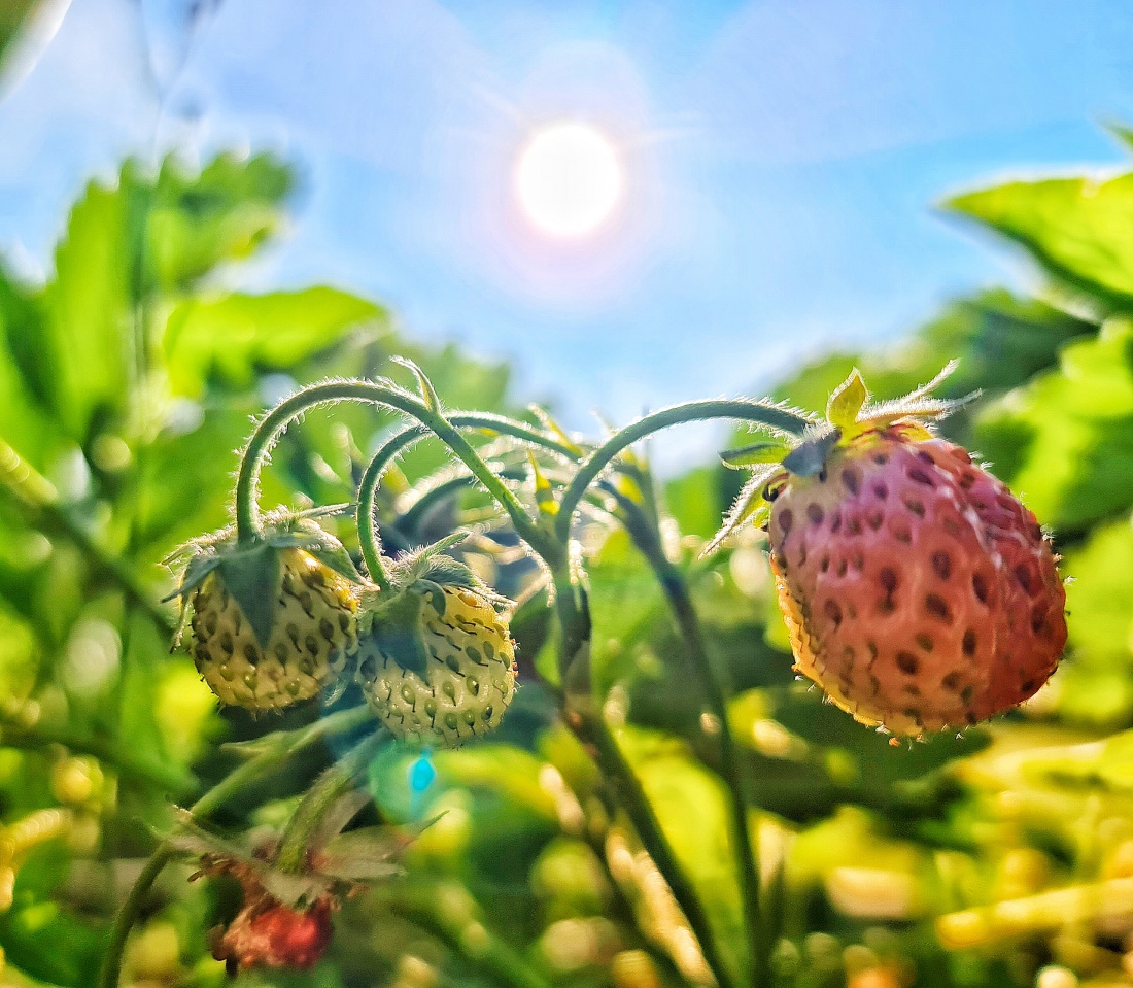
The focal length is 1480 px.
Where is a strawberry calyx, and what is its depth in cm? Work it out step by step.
Location: (258, 564)
Edge pixels: (167, 598), (341, 545)
Apparent span = √((341 - 167)² + (598 - 545)²) = 182 px
Real span ≈ 1.6 cm
Depth = focal length × real span / apparent span = 1480 × 1.6 / 182 = 13.0 cm
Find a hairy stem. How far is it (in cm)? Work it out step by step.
Location: (385, 401)
Edge pixels: (251, 435), (555, 542)
Apparent span = √((555 - 251)² + (542 - 435)²) = 322 px
Real span ≈ 2.8 cm
Depth = focal length × real span / apparent span = 1480 × 2.8 / 322 = 12.9 cm
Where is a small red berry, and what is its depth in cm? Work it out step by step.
Location: (275, 935)
Edge pixels: (214, 947), (331, 926)
Apparent span = √((331 - 214)² + (947 - 926)²) = 119 px
Real span ≈ 1.0 cm
Depth = focal length × real span / apparent span = 1480 × 1.0 / 119 = 12.4 cm
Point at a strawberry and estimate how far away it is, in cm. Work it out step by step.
Location: (908, 569)
Edge pixels: (817, 430), (1000, 712)
Apparent span = √((1000 - 817)² + (712 - 430)²) = 336 px
Real span ≈ 2.8 cm
Depth = focal length × real span / apparent span = 1480 × 2.8 / 336 = 12.3 cm
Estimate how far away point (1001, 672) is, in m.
0.12
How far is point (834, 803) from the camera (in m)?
0.17
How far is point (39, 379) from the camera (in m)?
0.19
